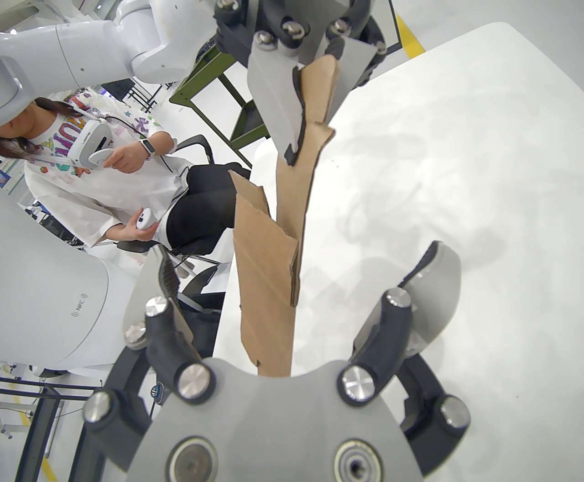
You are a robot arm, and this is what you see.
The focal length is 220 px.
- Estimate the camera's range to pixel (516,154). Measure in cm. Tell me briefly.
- Along the camera's viewing axis, pixel (516,154) is 24.1 centimeters out.
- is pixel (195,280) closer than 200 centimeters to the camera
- Yep.
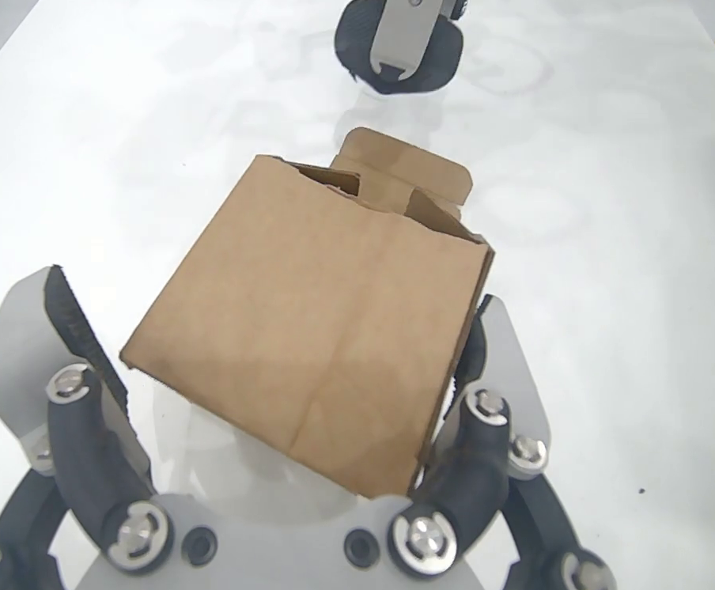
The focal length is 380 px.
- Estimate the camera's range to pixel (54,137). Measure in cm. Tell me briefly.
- Along the camera's viewing axis, pixel (54,137) is 20.9 centimeters out.
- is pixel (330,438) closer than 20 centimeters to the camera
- Yep.
